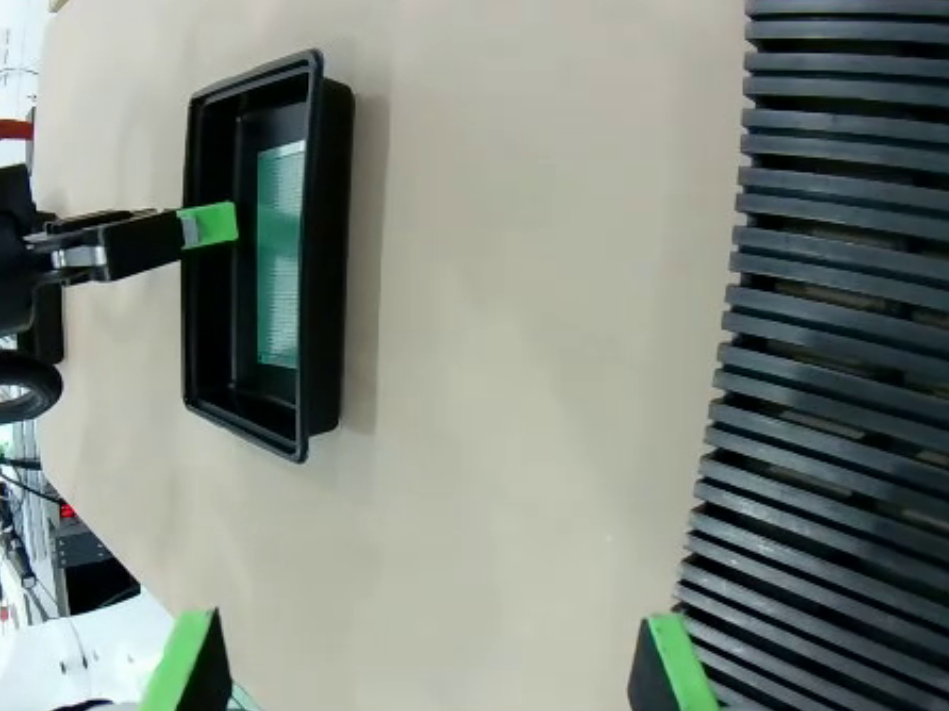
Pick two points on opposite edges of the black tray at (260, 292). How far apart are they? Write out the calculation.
True span ≈ 18.8 cm
Edges: (256, 442), (271, 65)
Span in pixels = √((271 − 256)² + (442 − 65)²) = 377 px
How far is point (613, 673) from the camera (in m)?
0.265
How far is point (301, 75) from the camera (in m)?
0.332
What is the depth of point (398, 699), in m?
0.371
